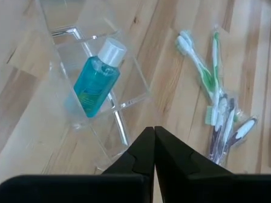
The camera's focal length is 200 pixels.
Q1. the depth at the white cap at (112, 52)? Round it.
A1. ~18 centimetres

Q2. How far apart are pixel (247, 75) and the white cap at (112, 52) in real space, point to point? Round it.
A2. ~33 centimetres

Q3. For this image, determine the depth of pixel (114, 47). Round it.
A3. ~18 centimetres

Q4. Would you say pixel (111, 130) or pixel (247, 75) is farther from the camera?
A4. pixel (247, 75)

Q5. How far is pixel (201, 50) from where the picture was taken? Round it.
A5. ~35 centimetres

